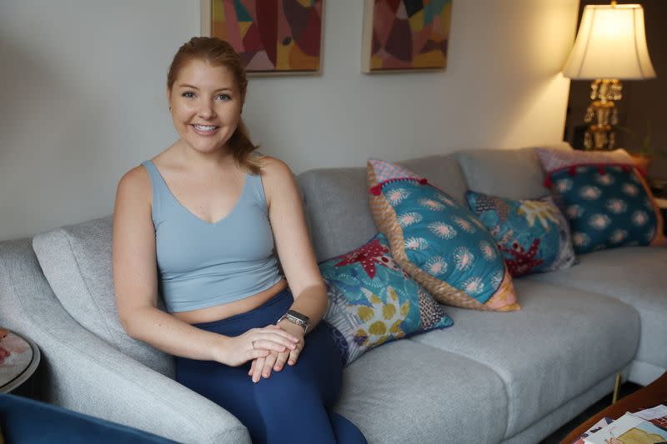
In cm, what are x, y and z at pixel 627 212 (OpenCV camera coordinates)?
(122, -4, 297)

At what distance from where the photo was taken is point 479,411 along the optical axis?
5.81 feet

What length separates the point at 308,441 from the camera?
1.38m

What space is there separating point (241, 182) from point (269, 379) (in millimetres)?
513

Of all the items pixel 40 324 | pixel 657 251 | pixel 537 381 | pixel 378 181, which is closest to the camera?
pixel 40 324

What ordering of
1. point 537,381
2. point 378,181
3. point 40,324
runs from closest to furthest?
point 40,324
point 537,381
point 378,181

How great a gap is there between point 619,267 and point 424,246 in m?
1.00

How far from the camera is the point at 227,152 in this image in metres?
1.77

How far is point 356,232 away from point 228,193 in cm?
69

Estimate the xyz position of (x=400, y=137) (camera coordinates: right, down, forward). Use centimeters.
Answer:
(27, -34, 287)

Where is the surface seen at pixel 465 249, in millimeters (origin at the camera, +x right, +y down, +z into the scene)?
(408, 85, 2215)

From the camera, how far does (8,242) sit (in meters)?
1.65

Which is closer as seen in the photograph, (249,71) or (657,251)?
(249,71)

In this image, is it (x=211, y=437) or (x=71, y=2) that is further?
(x=71, y=2)

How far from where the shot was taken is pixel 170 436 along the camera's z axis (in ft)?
4.14

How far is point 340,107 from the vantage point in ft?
8.51

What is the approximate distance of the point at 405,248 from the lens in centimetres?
219

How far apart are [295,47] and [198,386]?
123 centimetres

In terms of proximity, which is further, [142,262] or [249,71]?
[249,71]

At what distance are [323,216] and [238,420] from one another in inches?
40.8

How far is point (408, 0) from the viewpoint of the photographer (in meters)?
2.70

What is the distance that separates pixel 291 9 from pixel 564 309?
4.26 ft

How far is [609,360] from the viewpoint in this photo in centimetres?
229
